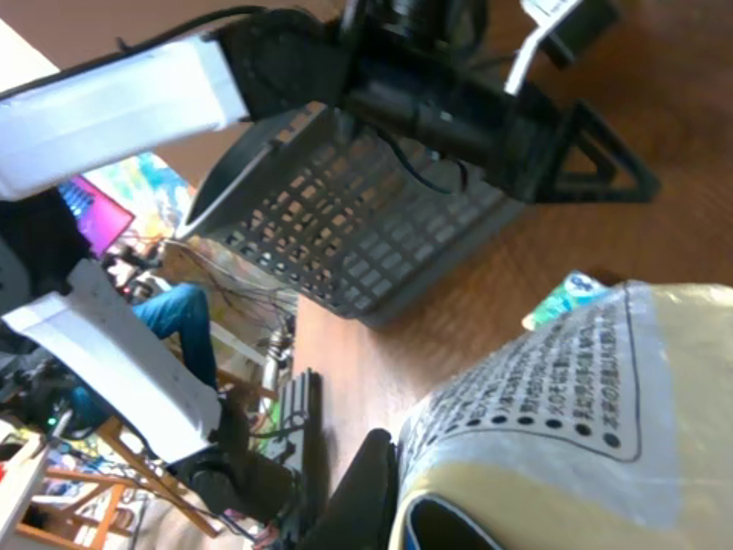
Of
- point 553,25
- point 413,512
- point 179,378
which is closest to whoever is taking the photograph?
point 413,512

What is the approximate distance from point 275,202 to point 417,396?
268 mm

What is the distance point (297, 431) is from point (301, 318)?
290mm

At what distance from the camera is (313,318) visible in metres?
0.866

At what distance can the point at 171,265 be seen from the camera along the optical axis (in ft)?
8.206

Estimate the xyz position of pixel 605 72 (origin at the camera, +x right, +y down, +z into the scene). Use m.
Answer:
(0.352, -0.298, 0.702)

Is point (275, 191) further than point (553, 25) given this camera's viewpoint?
Yes

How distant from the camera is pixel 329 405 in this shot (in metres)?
0.671

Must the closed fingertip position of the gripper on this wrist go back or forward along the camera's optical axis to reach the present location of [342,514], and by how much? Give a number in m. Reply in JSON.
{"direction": "back", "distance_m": 0.032}

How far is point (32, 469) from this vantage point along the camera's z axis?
1590 millimetres

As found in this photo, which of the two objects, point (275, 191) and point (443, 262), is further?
point (443, 262)

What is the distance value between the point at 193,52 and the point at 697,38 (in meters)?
0.628

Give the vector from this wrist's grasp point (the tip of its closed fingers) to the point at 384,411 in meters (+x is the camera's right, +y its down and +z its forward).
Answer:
(0.016, 0.125, 0.486)

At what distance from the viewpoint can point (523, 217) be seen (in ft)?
2.057

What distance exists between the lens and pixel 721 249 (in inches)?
15.74

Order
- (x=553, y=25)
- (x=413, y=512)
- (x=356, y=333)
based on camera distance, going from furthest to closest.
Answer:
(x=356, y=333), (x=553, y=25), (x=413, y=512)

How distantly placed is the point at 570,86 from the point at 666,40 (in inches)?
5.55

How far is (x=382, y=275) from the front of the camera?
64.7 cm

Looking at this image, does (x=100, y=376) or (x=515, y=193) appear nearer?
(x=515, y=193)

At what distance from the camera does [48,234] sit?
0.383 meters

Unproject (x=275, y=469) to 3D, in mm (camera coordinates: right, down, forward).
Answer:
(-97, 210, 542)

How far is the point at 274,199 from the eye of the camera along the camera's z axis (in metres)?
0.553

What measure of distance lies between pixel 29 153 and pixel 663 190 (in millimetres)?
544

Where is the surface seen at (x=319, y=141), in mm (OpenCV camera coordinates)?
(-48, -141, 526)

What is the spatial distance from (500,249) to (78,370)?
465 millimetres

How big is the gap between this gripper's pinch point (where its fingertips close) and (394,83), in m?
0.284

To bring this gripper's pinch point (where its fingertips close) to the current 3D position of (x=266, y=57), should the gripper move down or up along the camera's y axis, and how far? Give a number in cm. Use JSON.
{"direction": "up", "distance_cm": 16.9}
